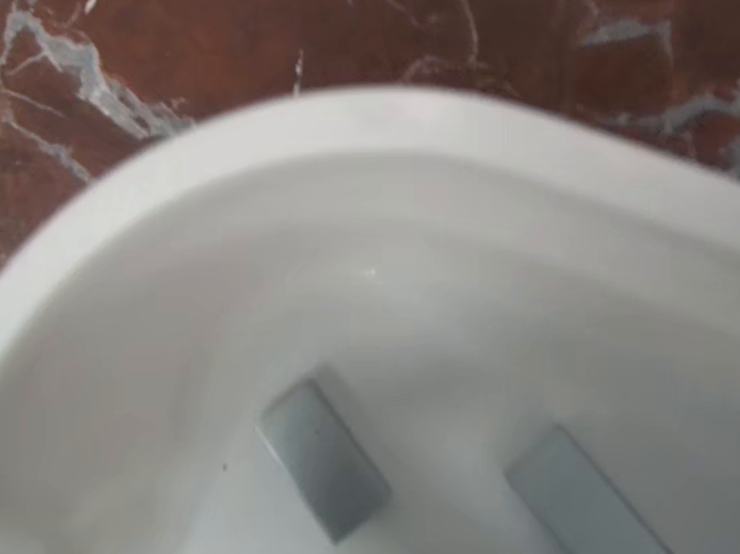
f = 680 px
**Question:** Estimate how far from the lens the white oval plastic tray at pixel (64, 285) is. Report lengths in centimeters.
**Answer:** About 6.9 centimeters

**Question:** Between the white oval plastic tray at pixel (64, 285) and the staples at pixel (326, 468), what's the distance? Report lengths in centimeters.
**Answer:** About 6.9 centimeters

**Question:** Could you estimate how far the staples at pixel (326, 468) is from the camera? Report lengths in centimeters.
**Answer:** About 12.1 centimeters

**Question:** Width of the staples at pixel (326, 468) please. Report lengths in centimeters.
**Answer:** About 1.4 centimeters

